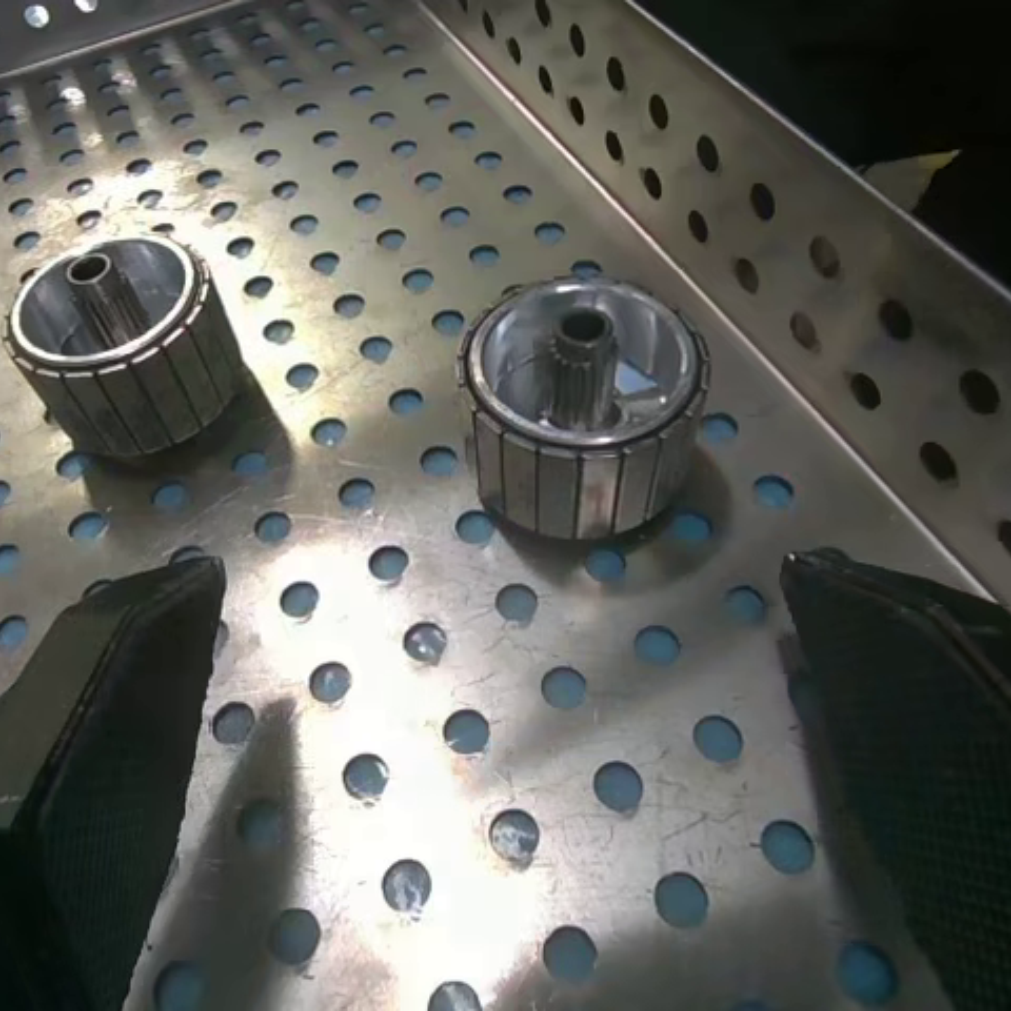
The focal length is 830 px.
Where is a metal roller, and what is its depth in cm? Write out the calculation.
Location: (584, 373)
Endpoints: (583, 281), (583, 538)
Size in pixels = 538 - 281 = 257 px
True size ≈ 3.9 cm
Depth = focal length · true size / size in pixels = 830 · 3.9 / 257 = 12.6 cm
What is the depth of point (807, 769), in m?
0.105
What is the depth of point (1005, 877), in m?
0.065
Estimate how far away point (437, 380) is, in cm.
15.3
